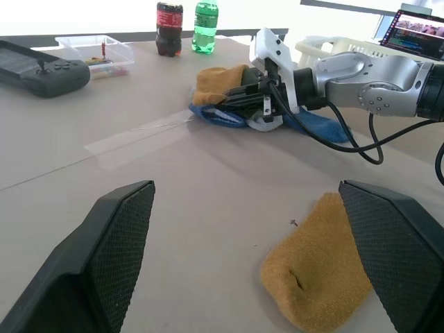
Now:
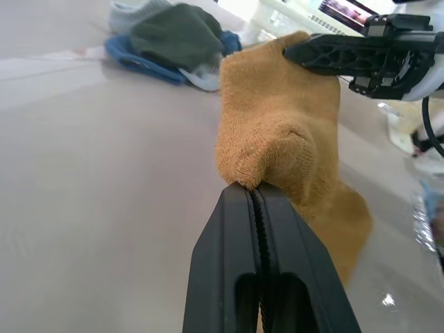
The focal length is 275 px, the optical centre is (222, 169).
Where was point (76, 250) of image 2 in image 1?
[158, 251]
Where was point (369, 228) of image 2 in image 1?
hidden
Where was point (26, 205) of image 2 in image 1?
hidden
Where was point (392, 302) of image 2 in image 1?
hidden
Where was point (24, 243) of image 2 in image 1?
hidden
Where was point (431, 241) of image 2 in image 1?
out of view
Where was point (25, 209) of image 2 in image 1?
hidden
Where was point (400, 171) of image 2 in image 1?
out of view
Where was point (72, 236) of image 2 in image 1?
[156, 243]
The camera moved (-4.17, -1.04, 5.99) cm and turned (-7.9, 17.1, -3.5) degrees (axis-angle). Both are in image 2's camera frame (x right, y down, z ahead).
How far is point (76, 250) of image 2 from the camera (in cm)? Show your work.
Match in image 1: (158, 251)
Lens distortion: small
Without the rotation = (158, 251) rotated by (7.9, -17.1, 3.5) degrees = (61, 211)
Shift in y = 211 - 250 = -39 px
Pixels from centre = 211 - 169 = 42 px
Depth = (focal length * move down - pixels from centre * move ahead) / shift = (275 * (-1.04) - 42 * 5.99) / (-39) = (-286 - 251.58) / (-39) = -537.58 / (-39) = 13.8 cm
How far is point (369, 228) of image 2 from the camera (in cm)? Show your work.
Match in image 1: hidden, so can't triangulate
Depth ≈ 25.7 cm
